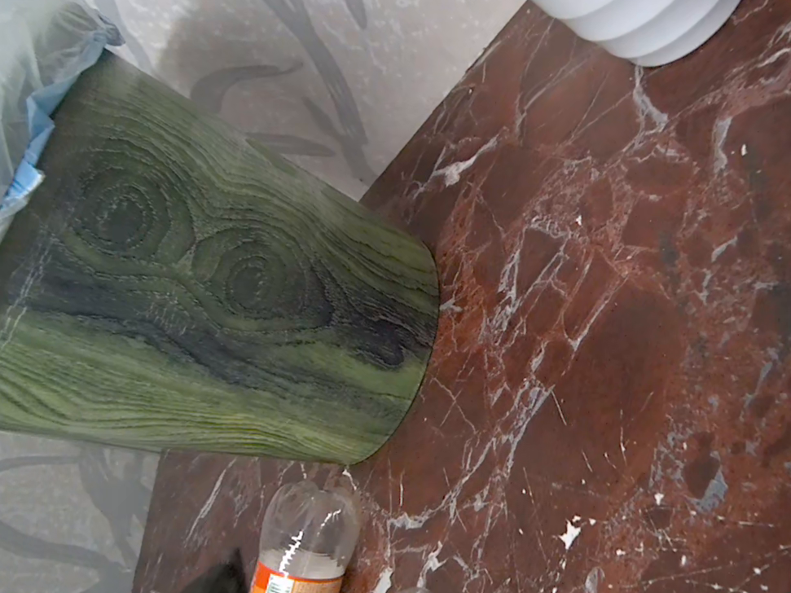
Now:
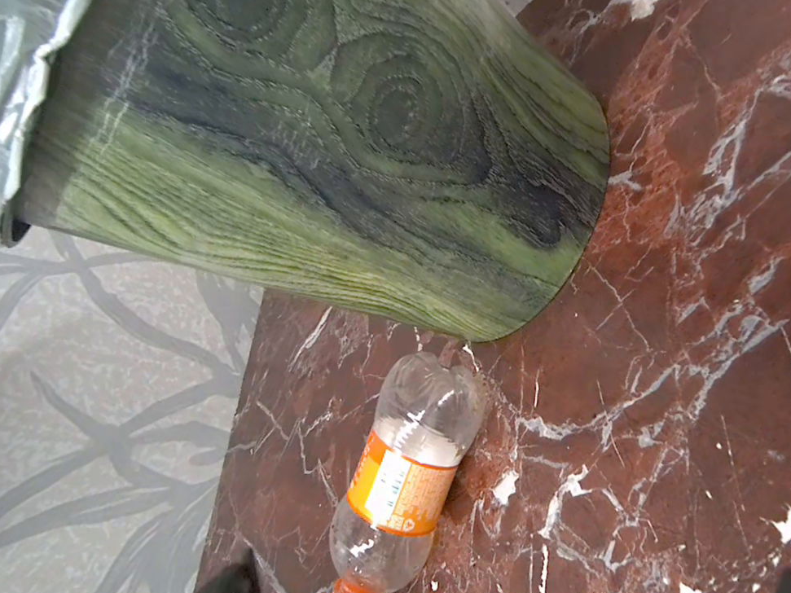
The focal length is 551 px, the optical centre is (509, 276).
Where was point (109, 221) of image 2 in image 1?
[4, 404]
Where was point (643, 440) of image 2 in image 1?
[477, 505]
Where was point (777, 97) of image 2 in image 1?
[535, 231]
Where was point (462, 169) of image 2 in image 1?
[309, 316]
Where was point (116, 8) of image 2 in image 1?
[19, 243]
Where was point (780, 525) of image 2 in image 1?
[563, 537]
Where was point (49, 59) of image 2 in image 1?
out of view
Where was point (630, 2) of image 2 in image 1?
[444, 174]
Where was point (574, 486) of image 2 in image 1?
[433, 562]
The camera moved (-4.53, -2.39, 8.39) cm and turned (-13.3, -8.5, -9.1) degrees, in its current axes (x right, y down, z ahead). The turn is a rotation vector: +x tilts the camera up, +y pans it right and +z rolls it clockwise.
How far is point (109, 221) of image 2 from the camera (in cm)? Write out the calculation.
In image 1: (4, 404)
Lens distortion: small, but non-square pixels can throw off triangulation
Depth ≈ 21.9 cm
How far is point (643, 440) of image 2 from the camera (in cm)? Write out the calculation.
In image 1: (477, 505)
Lens distortion: small, but non-square pixels can throw off triangulation
Depth ≈ 25.5 cm
